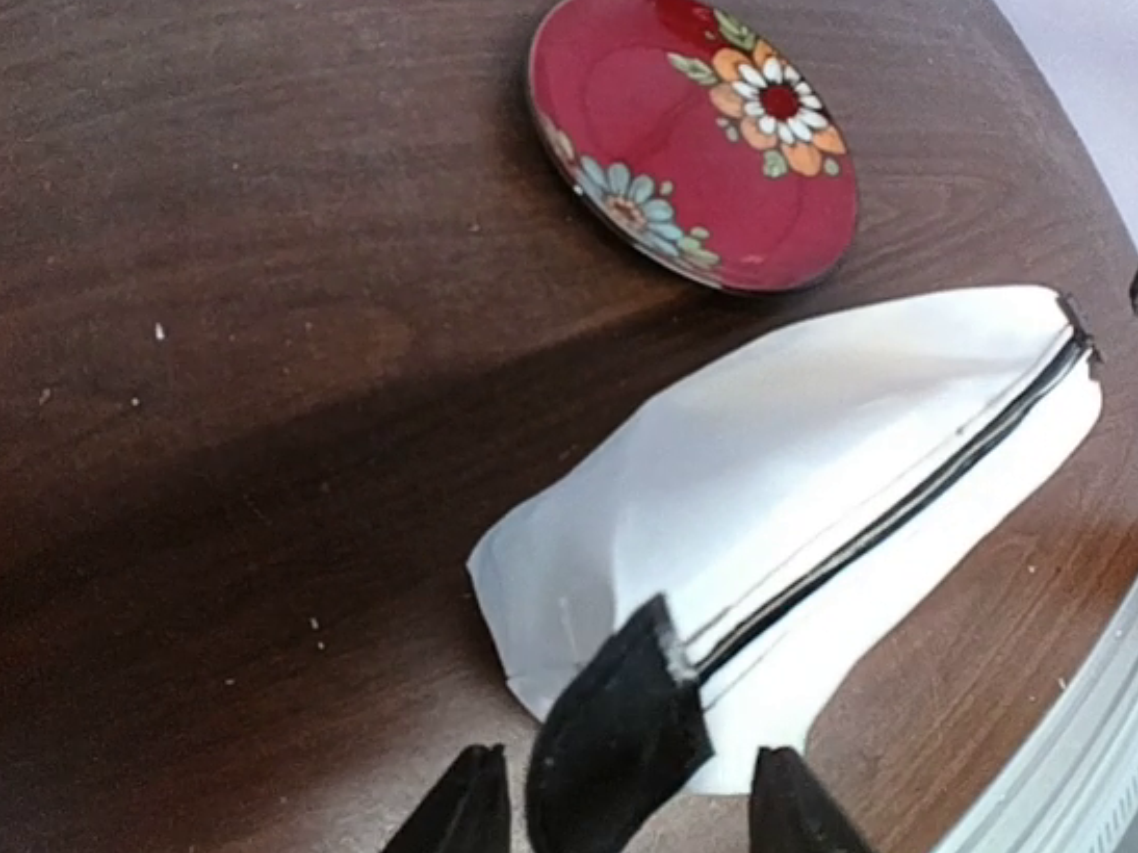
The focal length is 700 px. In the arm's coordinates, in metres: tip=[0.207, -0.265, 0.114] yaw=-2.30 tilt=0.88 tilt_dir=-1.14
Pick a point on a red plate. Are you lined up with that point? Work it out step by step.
Red plate: pixel (695, 138)
Where the gripper would land, going straight down: (632, 781)
Gap right in the picture: about 0.071 m
Gap up in the picture: about 0.223 m
Picture right, in the arm's axes = (cos(yaw), sin(yaw)) = (cos(-2.30), sin(-2.30)) = (-0.666, -0.746)
Picture up, in the arm's axes = (-sin(yaw), cos(yaw)) = (0.746, -0.666)
Move = gap right * picture right + gap up * picture up = 0.071 * (-0.666, -0.746) + 0.223 * (0.746, -0.666) = (0.119, -0.201) m
New position = tip + move = (0.207, -0.265) + (0.119, -0.201) = (0.326, -0.466) m
Length of the move = sqrt(0.119^2 + (-0.201)^2) = 0.234 m
Lined up (within 0.02 m)? 0.234 >= 0.02, so no
